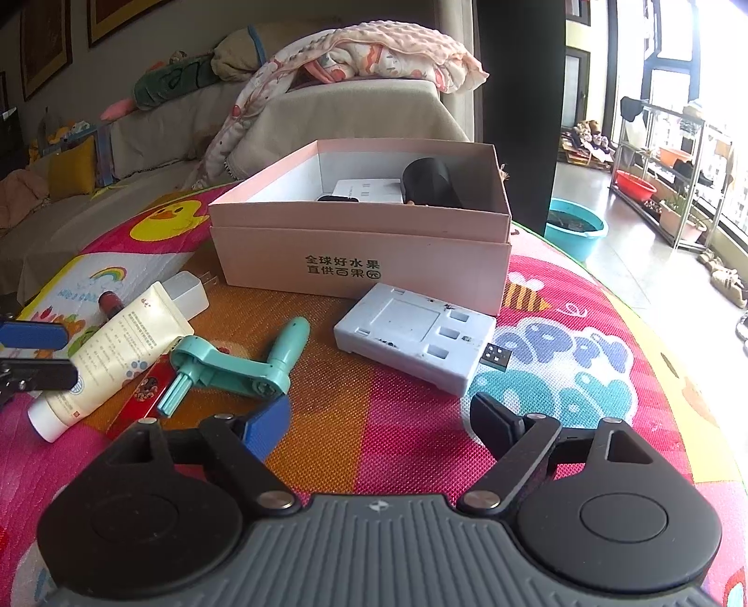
Suppose a light puff of air blows the white battery charger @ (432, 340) slightly toward the camera's right. Do the white battery charger and the cream tube end up further apart or closer together? further apart
To switch this shot from landscape to portrait, suppose you rotate it a quarter turn to the right, clockwise. Would the white battery charger then sit below or above the red packet @ (141, 405)? below
Suppose the image were accidentally flipped top-to-bottom. On which side of centre would the cream tube then be, left or right? left
